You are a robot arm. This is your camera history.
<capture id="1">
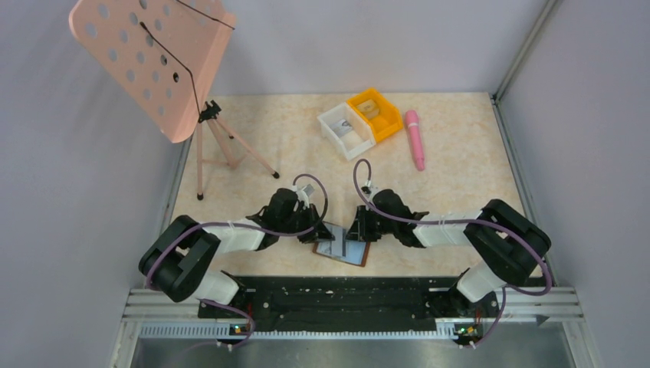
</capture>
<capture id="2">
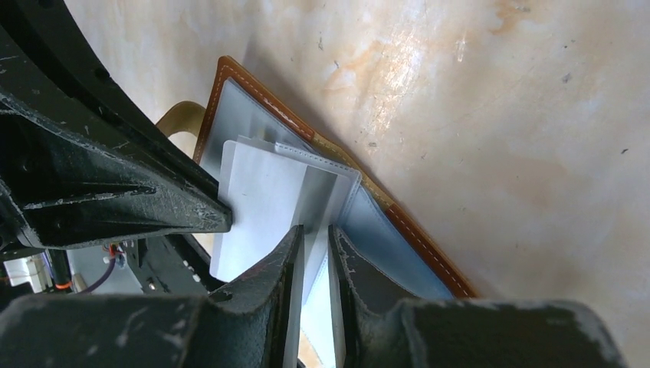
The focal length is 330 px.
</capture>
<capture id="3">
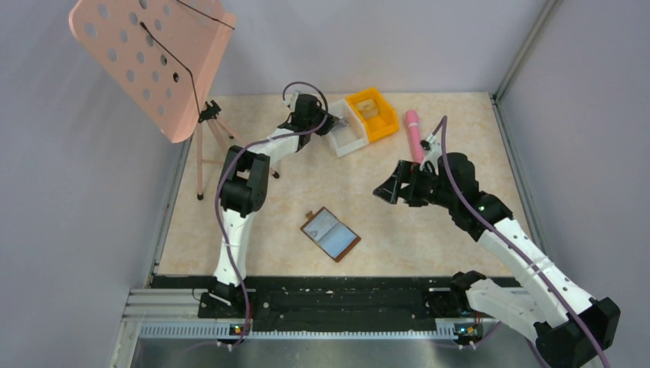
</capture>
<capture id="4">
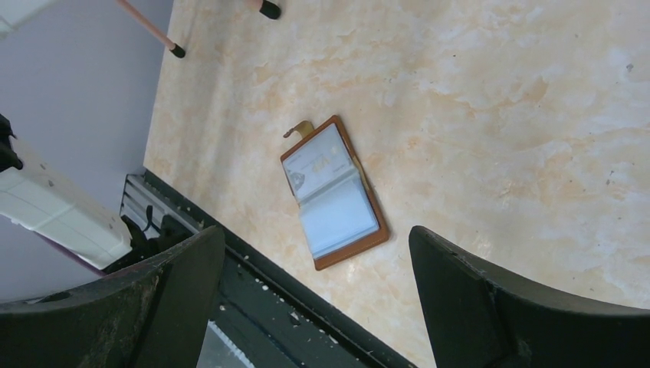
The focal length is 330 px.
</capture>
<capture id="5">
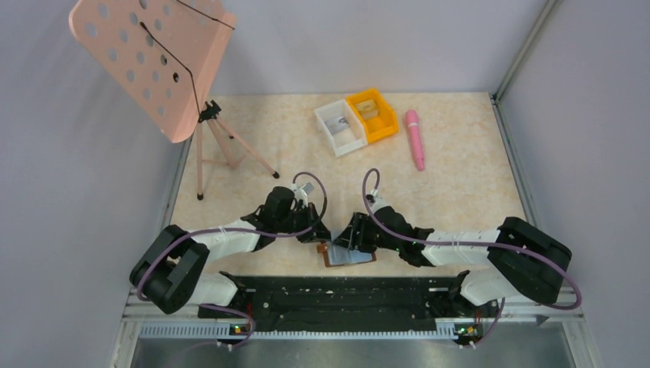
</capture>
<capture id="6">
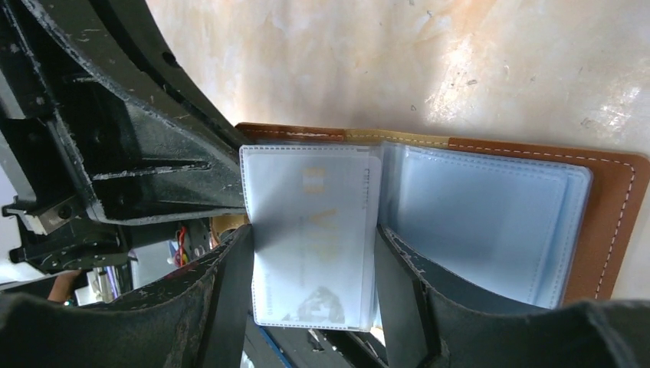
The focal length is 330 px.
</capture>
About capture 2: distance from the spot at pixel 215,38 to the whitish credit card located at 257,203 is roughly 10 cm
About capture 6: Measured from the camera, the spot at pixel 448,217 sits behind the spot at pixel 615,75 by 3 cm.
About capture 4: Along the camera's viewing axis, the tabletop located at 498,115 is 29 cm out.
